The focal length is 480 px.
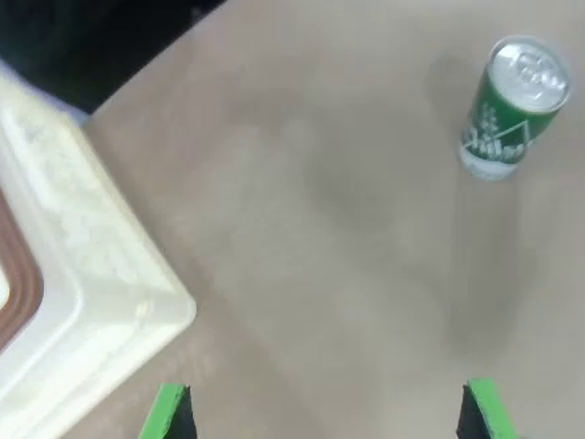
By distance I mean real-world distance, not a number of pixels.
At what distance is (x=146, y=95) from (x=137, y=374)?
0.259 metres

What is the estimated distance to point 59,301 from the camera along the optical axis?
0.683 ft

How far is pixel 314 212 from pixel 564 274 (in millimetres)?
209

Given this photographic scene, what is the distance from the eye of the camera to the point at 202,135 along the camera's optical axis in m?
0.422

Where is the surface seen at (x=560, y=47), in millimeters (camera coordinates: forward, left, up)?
(380, -245, 164)

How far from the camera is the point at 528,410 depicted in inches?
12.67

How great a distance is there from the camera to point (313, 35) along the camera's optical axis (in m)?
0.425

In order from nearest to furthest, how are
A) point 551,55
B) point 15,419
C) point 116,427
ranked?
point 551,55, point 15,419, point 116,427

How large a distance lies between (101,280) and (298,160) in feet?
0.643

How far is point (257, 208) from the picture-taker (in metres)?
0.398

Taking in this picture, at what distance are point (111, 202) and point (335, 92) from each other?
0.708ft

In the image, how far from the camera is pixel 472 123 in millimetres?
310

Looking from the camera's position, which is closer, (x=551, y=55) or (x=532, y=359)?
(x=551, y=55)

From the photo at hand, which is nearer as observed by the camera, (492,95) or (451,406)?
(492,95)

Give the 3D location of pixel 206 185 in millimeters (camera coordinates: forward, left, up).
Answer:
(411, 74, 30)

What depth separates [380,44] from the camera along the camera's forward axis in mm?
411

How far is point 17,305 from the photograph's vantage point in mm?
192

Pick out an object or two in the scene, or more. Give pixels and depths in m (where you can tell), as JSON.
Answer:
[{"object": "table", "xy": [315, 228], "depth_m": 0.385}, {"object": "Shopping basket", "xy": [76, 242]}, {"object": "upright green can", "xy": [513, 109], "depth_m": 0.250}]
